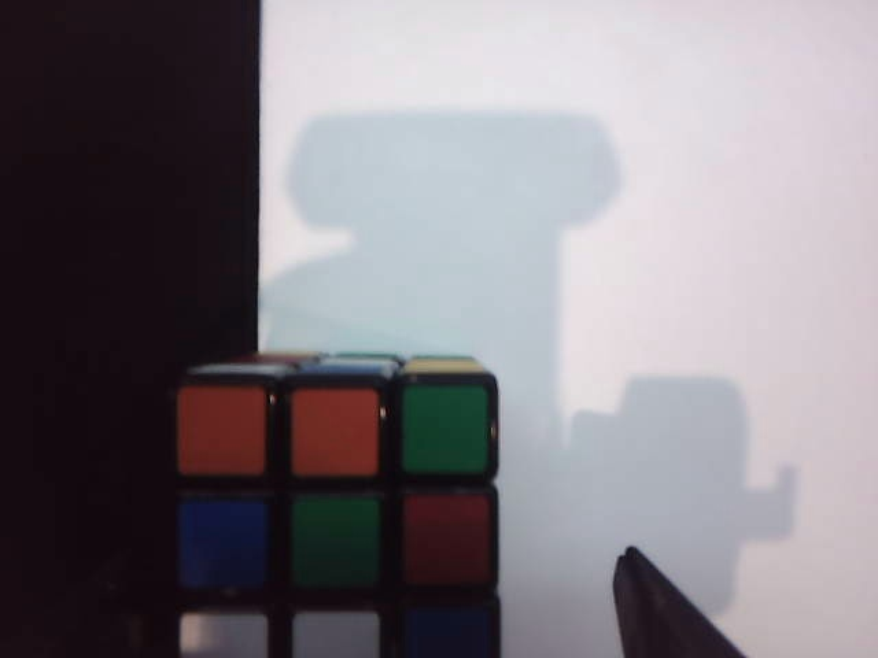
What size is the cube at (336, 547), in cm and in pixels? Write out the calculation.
Physical size ≈ 1.6 cm
Endpoints: (336, 494), (336, 588)
Size in the image = 588 − 494 = 94 px
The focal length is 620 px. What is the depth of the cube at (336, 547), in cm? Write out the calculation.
Distance from the camera = focal length × physical size ÷ size in the image = 620 × 1.6 ÷ 94 = 10.6 cm
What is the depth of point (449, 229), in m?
0.167
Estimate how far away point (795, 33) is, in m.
0.169
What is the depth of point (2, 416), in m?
0.160
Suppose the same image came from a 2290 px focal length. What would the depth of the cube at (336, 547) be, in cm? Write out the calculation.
Distance from the camera = focal length × physical size ÷ size in the image = 2290 × 1.6 ÷ 94 = 39.0 cm
